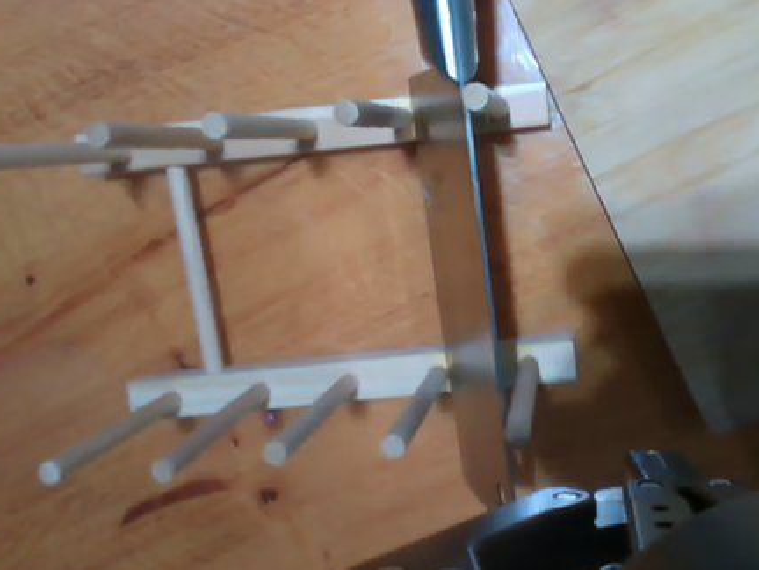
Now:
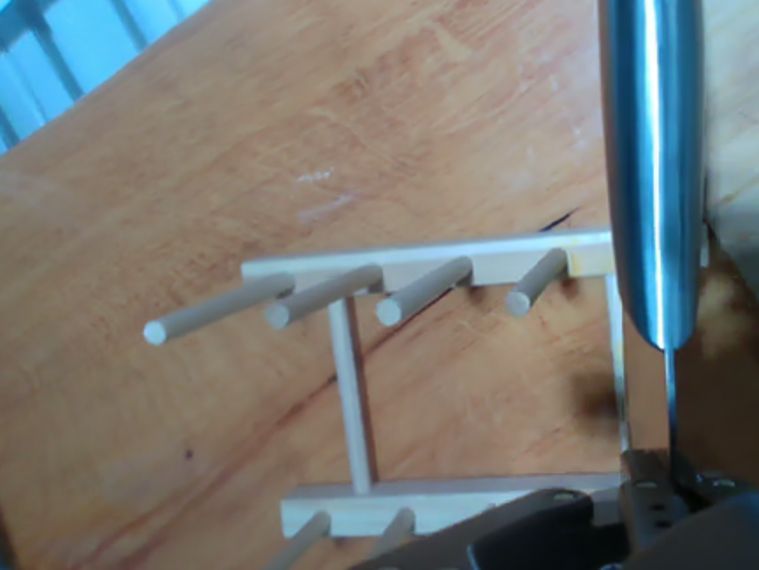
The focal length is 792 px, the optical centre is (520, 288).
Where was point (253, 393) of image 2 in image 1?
[110, 222]
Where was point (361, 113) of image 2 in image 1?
out of view
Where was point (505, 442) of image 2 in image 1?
[370, 302]
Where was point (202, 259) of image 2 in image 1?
[72, 71]
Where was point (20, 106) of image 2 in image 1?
out of view
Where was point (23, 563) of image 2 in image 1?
out of view
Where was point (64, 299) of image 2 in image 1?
out of view
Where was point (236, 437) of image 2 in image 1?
[85, 267]
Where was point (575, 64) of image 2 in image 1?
out of view
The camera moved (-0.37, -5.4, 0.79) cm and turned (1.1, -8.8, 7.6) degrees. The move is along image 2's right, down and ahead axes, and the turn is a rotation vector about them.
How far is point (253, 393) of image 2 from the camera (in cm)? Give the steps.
In image 1: (110, 222)
Lens distortion: small
With the camera's turn undone = (110, 222) rotated by (-1.1, 8.8, -7.6) degrees = (250, 285)
Shift in y = 285 - 393 = -108 px
Pixels from centre = 285 - 288 = -3 px
Depth = (focal length · move down - pixels from centre · move ahead) / shift = (792 · (-5.4) - (-3) · 0.79) / (-108) = (-4276.8 - (-2.37)) / (-108) = -4274.43 / (-108) = 39.6 cm
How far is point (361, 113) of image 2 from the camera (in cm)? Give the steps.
In image 1: out of view, so can't triangulate
Depth by eye ≈ 36.4 cm
